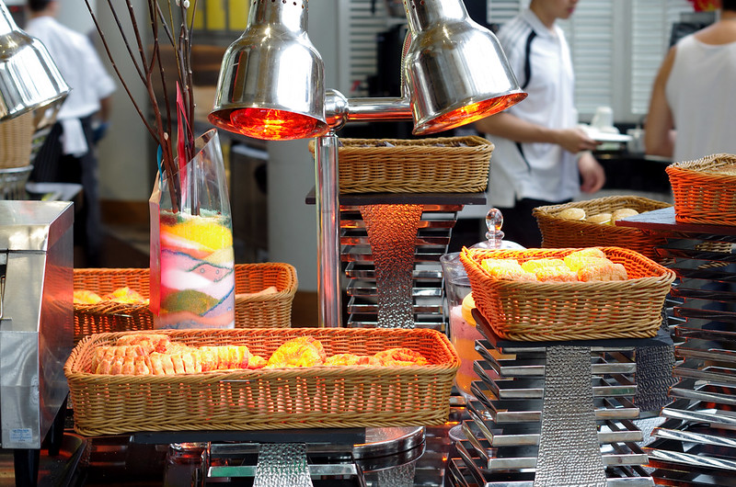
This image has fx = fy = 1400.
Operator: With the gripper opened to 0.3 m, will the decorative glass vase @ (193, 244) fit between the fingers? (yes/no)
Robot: Yes.
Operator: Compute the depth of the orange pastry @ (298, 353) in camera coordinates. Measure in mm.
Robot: About 1969 mm.
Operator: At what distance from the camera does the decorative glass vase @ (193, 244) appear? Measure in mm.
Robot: About 2119 mm.
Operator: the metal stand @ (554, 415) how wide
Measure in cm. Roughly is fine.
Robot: About 24 cm.
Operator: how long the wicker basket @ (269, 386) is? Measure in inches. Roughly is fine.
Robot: About 20 in.
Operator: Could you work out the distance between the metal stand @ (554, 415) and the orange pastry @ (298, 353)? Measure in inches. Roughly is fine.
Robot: About 14 in.
